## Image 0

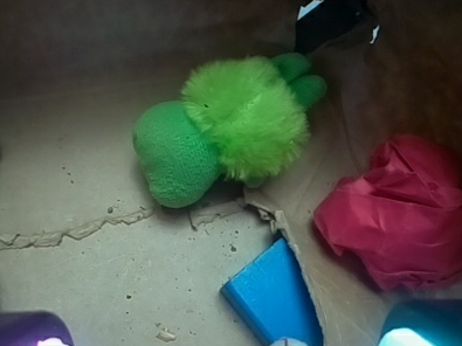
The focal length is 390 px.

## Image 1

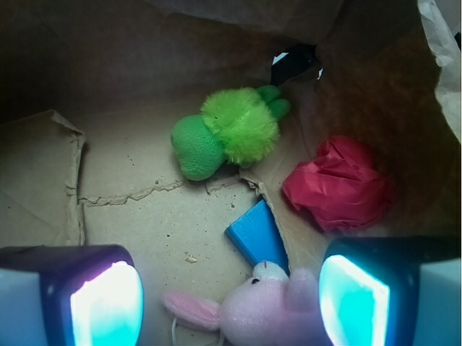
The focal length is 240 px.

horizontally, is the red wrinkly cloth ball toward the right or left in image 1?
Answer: right
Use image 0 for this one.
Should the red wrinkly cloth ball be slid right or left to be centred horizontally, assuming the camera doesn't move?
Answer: left
